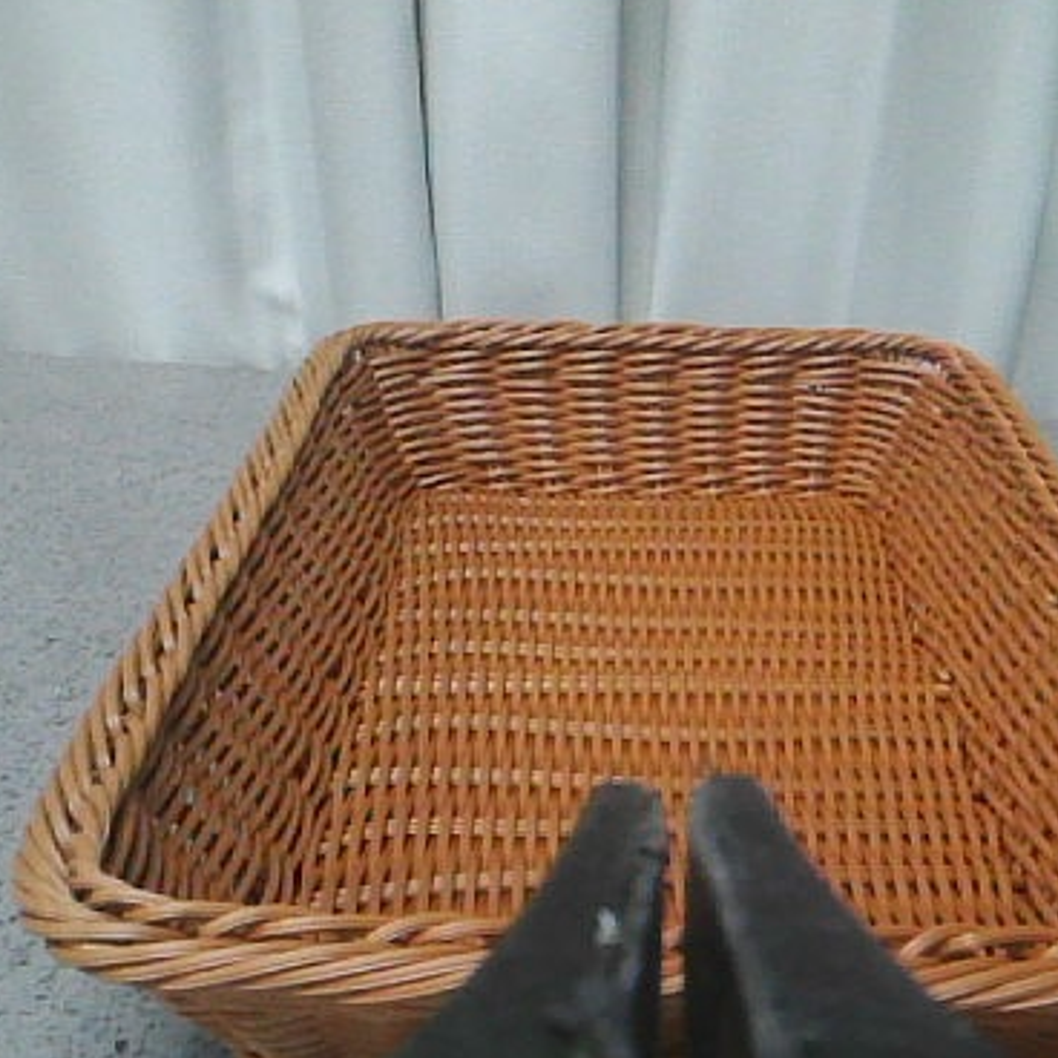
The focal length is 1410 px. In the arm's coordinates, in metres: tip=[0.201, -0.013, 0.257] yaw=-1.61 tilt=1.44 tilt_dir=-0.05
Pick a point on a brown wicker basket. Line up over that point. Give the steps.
Brown wicker basket: at (513, 567)
Spot straight below the gripper: below the image
Offset right in the image ≈ -0.033 m
Offset up in the image ≈ 0.324 m
Image right, in the arm's axes = (cos(yaw), sin(yaw)) = (cos(-1.61), sin(-1.61)) = (-0.039, -0.999)
Image up, in the arm's axes = (-sin(yaw), cos(yaw)) = (0.999, -0.039)
Move = offset right · image right + offset up · image up = -0.033 · (-0.039, -0.999) + 0.324 · (0.999, -0.039) = (0.325, 0.020) m
New position = tip + move = (0.201, -0.013) + (0.325, 0.020) = (0.526, 0.007) m
Distance to move = √(0.325² + 0.020²) = 0.326 m
Lined up before moving (within 0.02 m)? 0.326 ≥ 0.02, so no
